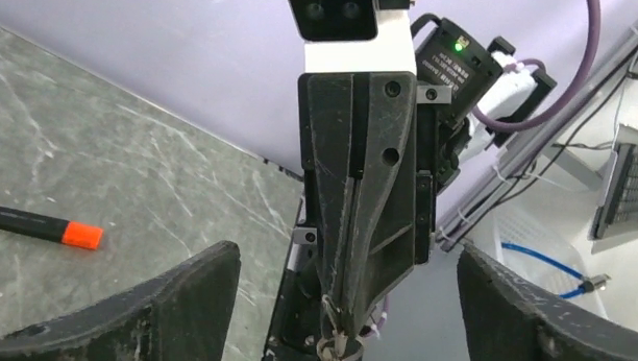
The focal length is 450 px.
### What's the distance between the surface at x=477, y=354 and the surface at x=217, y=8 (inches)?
27.4 in

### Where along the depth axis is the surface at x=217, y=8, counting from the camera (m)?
0.709 m

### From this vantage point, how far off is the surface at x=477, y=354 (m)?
0.114 m

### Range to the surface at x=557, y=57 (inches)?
26.9 in

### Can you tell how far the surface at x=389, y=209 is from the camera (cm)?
21.7 cm

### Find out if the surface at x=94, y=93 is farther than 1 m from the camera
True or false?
false

